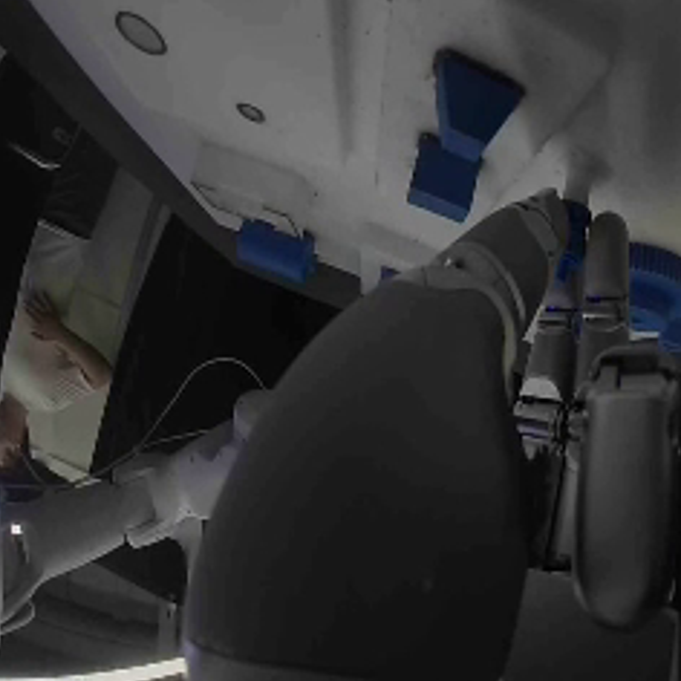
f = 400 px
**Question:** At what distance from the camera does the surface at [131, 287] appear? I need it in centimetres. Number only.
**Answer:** 178.3

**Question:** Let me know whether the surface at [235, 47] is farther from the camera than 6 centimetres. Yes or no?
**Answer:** yes

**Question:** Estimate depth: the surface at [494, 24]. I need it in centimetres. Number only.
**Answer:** 7.1

